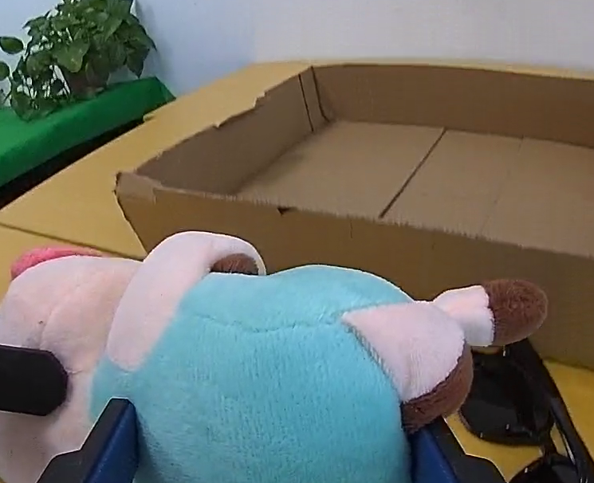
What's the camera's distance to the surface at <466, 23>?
35.3 inches.
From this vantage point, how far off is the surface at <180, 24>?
49.2 inches.
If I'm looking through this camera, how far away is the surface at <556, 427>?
8.1 inches.
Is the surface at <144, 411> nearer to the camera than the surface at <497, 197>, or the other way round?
The surface at <144, 411>.
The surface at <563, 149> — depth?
18.9 inches.
